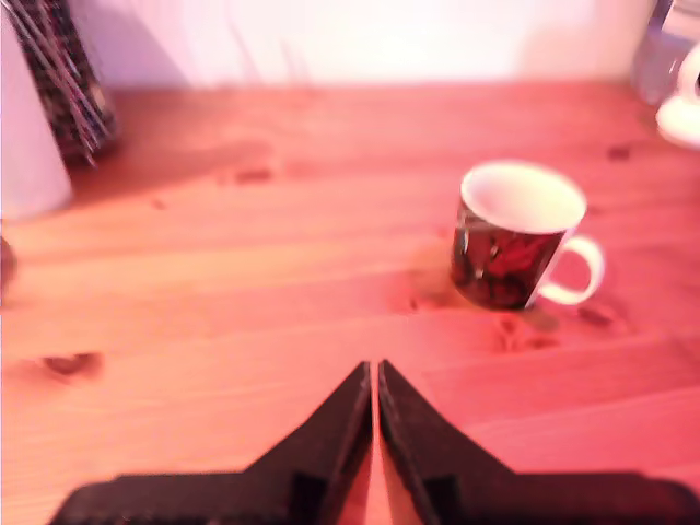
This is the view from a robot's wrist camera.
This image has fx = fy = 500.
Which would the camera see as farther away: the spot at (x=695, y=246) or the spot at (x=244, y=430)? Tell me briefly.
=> The spot at (x=695, y=246) lies farther out.
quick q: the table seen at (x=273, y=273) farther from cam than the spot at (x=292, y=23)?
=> No
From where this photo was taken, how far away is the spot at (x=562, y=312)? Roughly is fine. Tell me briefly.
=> It's roughly 36 cm from the lens.
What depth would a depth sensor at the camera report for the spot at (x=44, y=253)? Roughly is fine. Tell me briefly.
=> I'd estimate 37 cm.
